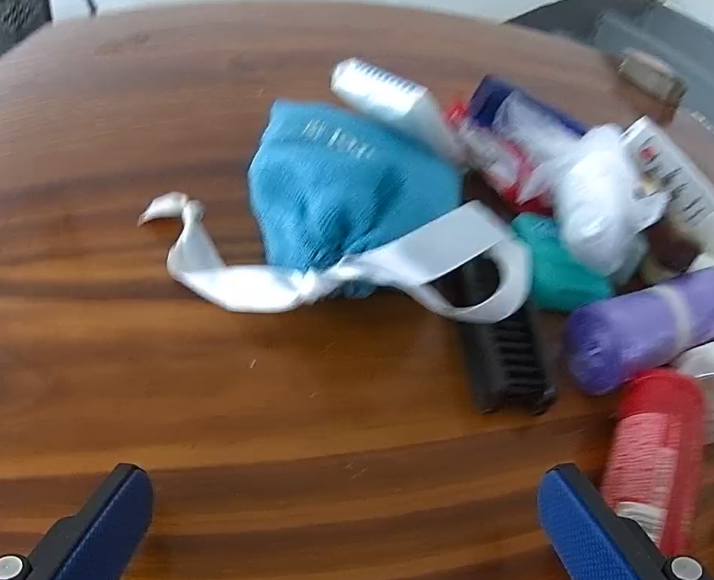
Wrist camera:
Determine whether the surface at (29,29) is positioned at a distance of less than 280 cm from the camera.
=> yes
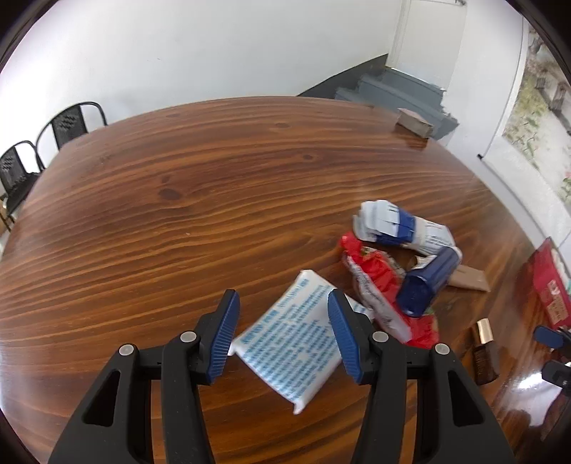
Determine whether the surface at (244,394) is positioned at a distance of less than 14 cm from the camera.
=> yes
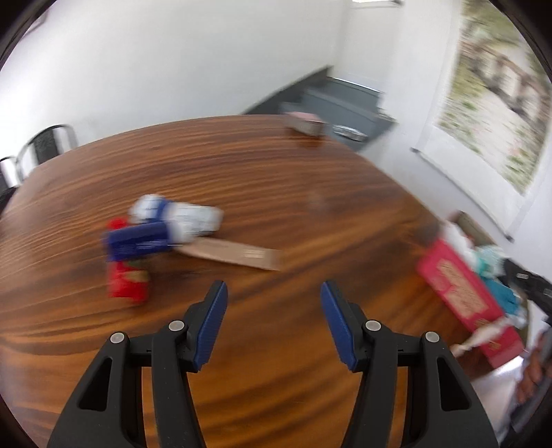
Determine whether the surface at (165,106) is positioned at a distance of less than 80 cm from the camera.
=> no
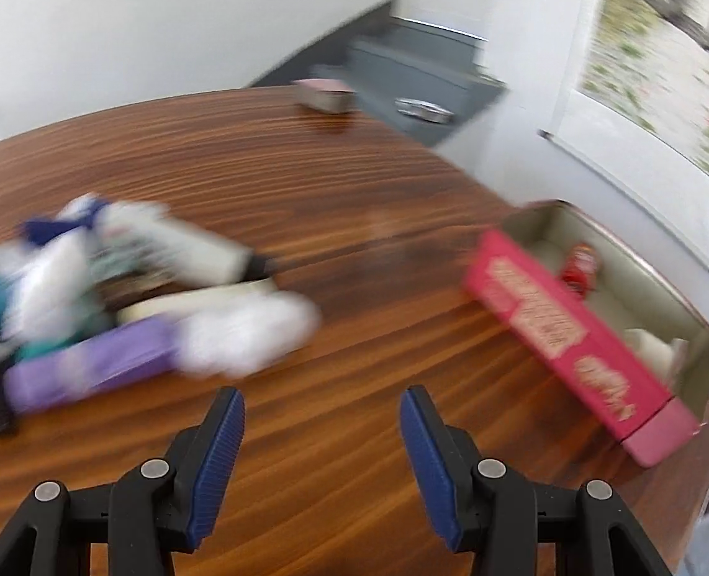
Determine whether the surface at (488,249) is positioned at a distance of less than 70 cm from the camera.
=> yes
